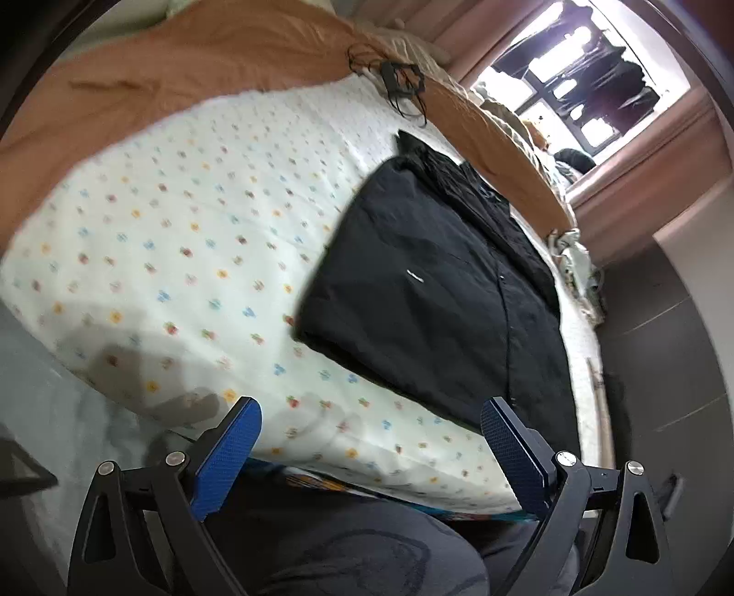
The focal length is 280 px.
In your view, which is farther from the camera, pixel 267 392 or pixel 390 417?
pixel 390 417

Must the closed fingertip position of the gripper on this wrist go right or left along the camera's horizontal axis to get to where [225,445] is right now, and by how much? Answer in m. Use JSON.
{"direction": "left", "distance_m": 0.046}

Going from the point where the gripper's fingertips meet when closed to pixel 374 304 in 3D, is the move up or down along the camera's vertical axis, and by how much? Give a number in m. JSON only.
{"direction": "up", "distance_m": 0.048}

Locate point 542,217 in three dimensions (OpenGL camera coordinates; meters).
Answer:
(0.678, 0.405, -0.908)

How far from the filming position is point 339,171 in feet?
1.015

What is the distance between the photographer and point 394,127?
1.840 ft

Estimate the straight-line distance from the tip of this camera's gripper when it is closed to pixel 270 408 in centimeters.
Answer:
6.6

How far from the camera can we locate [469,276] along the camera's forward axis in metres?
0.351

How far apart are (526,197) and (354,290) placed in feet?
3.191

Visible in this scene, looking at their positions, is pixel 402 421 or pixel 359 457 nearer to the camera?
pixel 359 457

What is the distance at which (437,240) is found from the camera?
34.2 cm

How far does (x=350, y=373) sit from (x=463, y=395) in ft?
0.370

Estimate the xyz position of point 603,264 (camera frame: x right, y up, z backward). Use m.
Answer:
(1.825, 0.435, -1.607)

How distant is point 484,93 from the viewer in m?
1.306

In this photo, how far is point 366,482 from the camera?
0.185 metres

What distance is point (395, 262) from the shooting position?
268 mm

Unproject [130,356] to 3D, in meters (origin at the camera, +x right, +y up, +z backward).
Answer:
(-0.132, -0.020, -0.114)

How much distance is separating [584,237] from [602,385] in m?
1.481

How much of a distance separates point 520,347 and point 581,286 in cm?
81.7

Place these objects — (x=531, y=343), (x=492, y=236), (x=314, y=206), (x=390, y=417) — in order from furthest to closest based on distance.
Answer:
(x=492, y=236), (x=531, y=343), (x=314, y=206), (x=390, y=417)

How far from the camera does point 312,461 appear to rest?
16.5 centimetres

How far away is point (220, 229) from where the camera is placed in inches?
7.09

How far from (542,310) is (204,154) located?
590 mm

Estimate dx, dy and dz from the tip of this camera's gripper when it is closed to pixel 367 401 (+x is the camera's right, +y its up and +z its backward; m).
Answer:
(-0.001, -0.023, -0.063)

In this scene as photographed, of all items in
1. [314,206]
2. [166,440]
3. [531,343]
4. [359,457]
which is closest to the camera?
[166,440]

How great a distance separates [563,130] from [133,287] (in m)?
2.938

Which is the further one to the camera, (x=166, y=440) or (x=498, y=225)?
(x=498, y=225)
